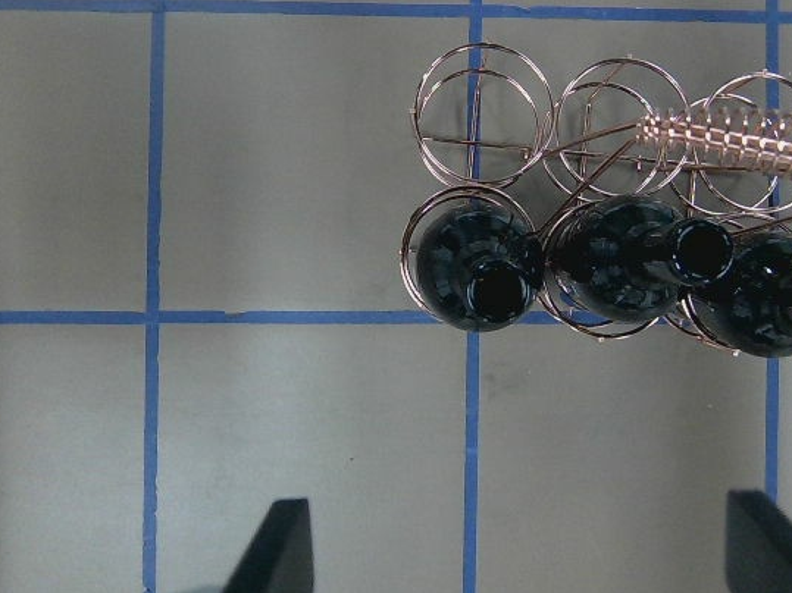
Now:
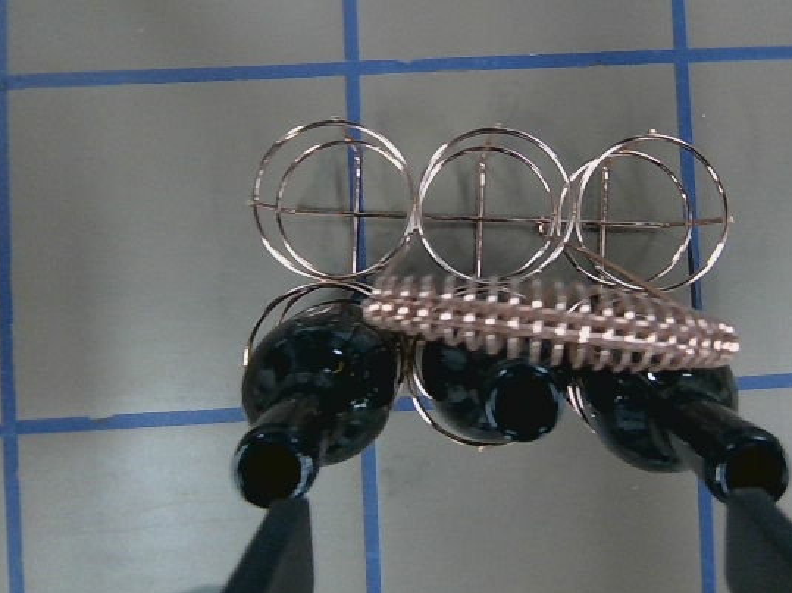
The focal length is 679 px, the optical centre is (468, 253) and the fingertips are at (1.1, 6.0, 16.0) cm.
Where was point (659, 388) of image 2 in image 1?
[775, 278]
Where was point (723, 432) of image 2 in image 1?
out of view
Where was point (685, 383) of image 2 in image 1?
out of view
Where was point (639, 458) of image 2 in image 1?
[750, 342]
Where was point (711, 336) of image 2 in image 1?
out of view
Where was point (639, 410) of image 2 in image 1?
[752, 301]
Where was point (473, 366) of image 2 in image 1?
[623, 249]
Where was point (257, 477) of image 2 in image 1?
[489, 297]
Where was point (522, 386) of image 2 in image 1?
[701, 236]
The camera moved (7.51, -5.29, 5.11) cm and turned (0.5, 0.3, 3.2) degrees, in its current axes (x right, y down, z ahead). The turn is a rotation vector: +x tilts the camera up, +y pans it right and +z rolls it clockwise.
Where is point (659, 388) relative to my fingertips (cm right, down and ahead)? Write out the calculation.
Match in image 1: (775, 278)
Lens distortion: small
Corrected for the turn = (775, 278) rotated by (-0.5, -0.3, -3.2) degrees = (772, 267)
Shift in y = 267 - 388 = -121 px
Pixels from centre = 267 - 253 = 14 px
Depth = (focal length * move down - pixels from centre * move ahead) / shift = (679 * (-5.29) - 14 * 5.11) / (-121) = (-3591.91 - 71.54) / (-121) = -3663.45 / (-121) = 30.3 cm
Right of the camera = (x - centre x) * depth / focal length = (659 - 468) * 30.3 / 679 = 8.5 cm
Down from the camera = (y - centre y) * depth / focal length = (388 - 253) * 30.3 / 679 = 6.0 cm
From the fingertips = (right, down, depth) - fingertips = (8.5, 6.0, 30.3) - (1.1, 6.0, 16.0) = (7.4, 0.0, 14.3) cm
If I closed now, would that point be between the fingertips? no
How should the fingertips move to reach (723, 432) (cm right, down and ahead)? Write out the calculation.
Match in image 1: out of view, so can't triangulate
Estimated depth ≈ 23.7 cm
Right of the camera = (x - centre x) * depth / focal length = (723 - 468) * 23.7 / 679 = 8.9 cm
Down from the camera = (y - centre y) * depth / focal length = (432 - 253) * 23.7 / 679 = 6.2 cm
From the fingertips = (right, down, depth) - fingertips = (8.9, 6.2, 23.7) - (1.1, 6.0, 16.0) = (7.8, 0.2, 7.7) cm
If I closed now, would that point be between the fingertips? no
